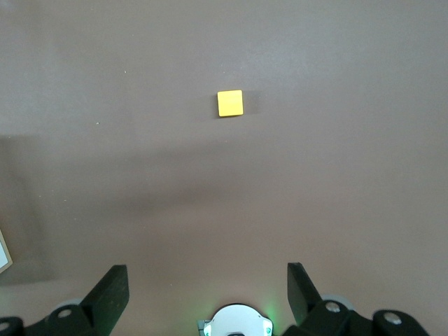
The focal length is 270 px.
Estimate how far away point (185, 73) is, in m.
0.590
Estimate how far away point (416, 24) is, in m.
0.551
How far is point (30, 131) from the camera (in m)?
0.633
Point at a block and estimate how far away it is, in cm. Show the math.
Position in the image: (229, 99)
Opposite edges: (229, 91), (231, 115)
Size in the image = √((231 − 229)² + (115 − 91)²) = 24 px
Real size ≈ 5.0 cm
Distance = focal length × real size / size in the image = 270 × 5.0 / 24 = 56.2 cm
